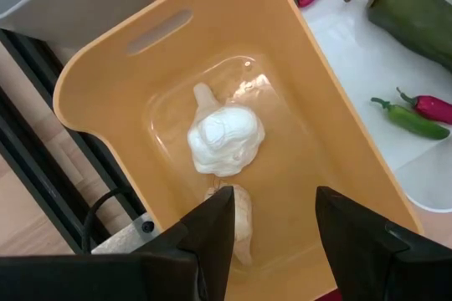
The sideways correction needed to align the end effector with the green cucumber located at 444,33 is 12.2 cm to the right.
In the gripper's frame, the green cucumber located at 444,33 sits relative to its pointing line, up or down, at 6.9 cm up.
The green cucumber located at 444,33 lies ahead of the gripper tips, along the gripper axis, by 10.3 cm.
